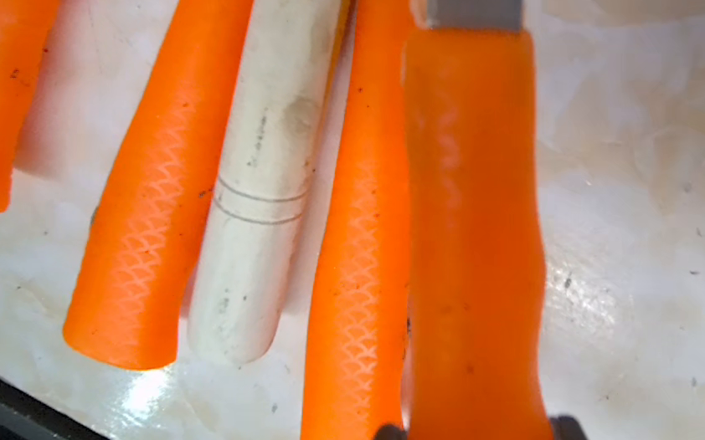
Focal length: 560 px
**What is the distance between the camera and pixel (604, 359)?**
163 mm

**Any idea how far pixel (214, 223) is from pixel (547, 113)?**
92 mm

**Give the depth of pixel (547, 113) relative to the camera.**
142 mm

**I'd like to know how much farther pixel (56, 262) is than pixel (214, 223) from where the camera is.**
50 mm

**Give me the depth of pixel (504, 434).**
77 mm

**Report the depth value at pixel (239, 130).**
151 mm

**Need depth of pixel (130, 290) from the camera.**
178 mm

